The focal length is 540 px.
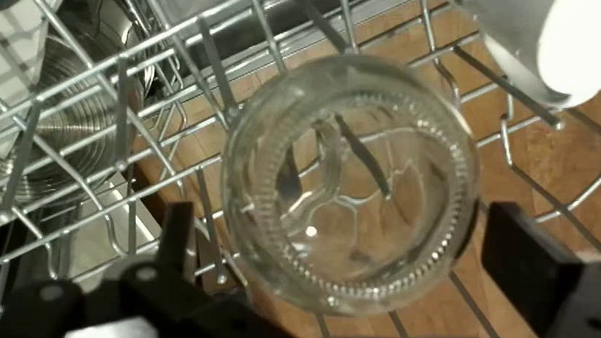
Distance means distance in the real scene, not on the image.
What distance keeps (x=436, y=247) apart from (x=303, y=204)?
40 mm

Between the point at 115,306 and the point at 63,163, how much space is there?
19.0cm

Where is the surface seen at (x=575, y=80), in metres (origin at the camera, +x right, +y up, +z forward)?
(0.097, 0.031, 0.202)

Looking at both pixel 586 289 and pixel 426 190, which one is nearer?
pixel 586 289

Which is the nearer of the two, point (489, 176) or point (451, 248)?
point (451, 248)

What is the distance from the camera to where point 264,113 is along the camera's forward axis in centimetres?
14.6

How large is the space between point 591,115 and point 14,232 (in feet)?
3.75

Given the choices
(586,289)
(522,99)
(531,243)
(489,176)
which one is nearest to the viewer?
(586,289)

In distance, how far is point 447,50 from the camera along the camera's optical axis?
0.31 meters

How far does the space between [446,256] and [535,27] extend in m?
0.08

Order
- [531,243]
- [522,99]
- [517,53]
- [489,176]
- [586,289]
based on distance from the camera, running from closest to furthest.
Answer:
[586,289]
[531,243]
[517,53]
[522,99]
[489,176]

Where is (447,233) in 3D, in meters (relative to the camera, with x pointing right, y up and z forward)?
(0.040, -0.018, 0.154)

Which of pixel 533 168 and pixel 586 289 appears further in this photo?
pixel 533 168

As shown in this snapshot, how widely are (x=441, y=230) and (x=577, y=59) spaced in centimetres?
8.6

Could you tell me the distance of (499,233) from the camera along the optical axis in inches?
6.28

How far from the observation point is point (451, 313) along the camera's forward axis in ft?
4.73

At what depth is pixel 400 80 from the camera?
146 millimetres

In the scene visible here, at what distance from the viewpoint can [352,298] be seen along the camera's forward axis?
14.8 cm

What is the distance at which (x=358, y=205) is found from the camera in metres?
0.15

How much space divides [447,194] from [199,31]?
13.8 centimetres

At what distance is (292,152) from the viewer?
0.14m

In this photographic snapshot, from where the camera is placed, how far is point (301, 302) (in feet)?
0.49

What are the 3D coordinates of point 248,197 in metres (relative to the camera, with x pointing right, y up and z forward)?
(-0.014, -0.007, 0.142)
